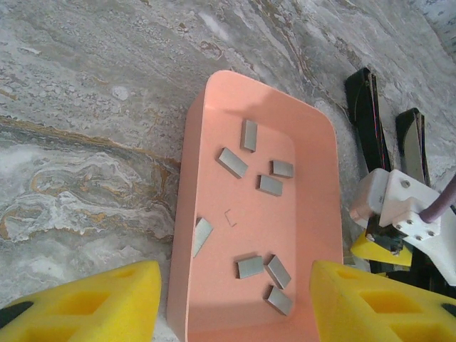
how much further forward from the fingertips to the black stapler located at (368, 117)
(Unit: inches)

The fingertips would draw level with the black stapler located at (368, 117) after a forward move of 10.2 in.

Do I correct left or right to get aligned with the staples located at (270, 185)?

In the photo, the staples located at (270, 185) is found to the right of the gripper.

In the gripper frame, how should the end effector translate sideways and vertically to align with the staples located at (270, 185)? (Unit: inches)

In the gripper frame, pointing the fingers straight at the staples located at (270, 185) calls for a shift of 1.2 in right and 1.7 in down.

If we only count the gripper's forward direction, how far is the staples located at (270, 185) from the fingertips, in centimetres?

Ignoring sideways offset, the staples located at (270, 185) is ahead of the fingertips along the tool axis by 14.4 cm.

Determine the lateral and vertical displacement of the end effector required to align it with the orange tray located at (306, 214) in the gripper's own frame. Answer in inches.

The alignment correction needed for the orange tray located at (306, 214) in the gripper's frame is 2.5 in right and 2.8 in down.

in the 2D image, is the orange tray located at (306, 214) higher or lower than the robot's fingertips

The orange tray located at (306, 214) is higher in the 2D image.

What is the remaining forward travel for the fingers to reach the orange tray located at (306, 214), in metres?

Along where the gripper points, the separation between its tips and the orange tray located at (306, 214) is 0.140 m.

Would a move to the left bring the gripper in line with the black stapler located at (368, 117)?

No.

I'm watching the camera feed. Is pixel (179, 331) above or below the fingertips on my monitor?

Pixel (179, 331) appears below the fingertips in the photo.

